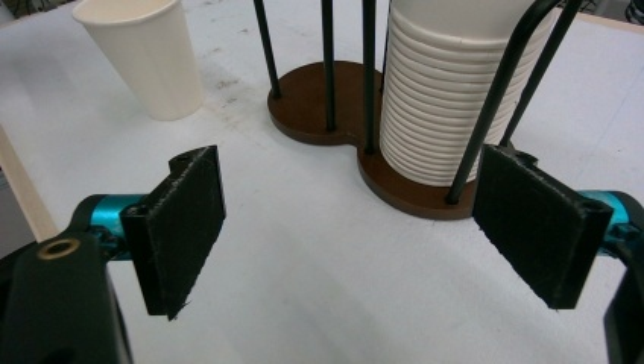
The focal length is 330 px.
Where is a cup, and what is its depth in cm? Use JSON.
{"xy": [137, 28], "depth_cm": 22.2}
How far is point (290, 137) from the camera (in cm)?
26.1
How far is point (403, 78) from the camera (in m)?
0.170
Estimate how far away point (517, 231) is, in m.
0.088
